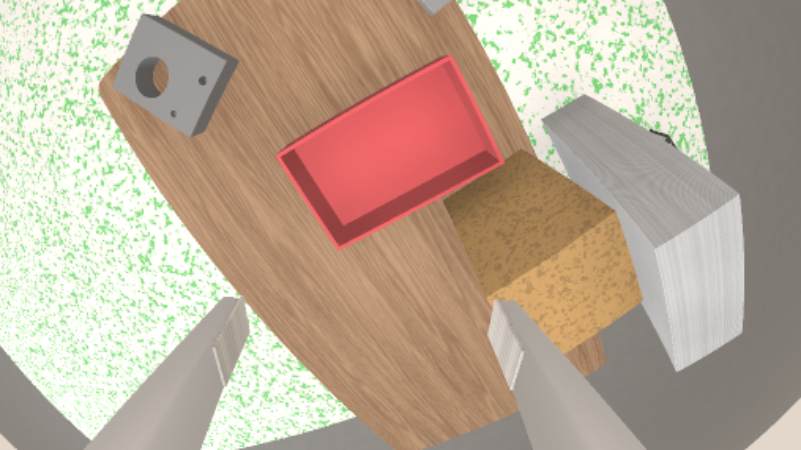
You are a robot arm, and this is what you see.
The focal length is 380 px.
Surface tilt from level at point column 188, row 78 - 0 deg
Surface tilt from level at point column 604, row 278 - 0 deg
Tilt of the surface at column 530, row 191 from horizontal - 90 deg
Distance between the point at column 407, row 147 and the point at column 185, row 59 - 174 millimeters
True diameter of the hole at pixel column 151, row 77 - 31 millimeters
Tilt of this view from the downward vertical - 24 deg
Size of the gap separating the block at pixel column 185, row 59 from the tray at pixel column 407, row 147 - 64 millimeters
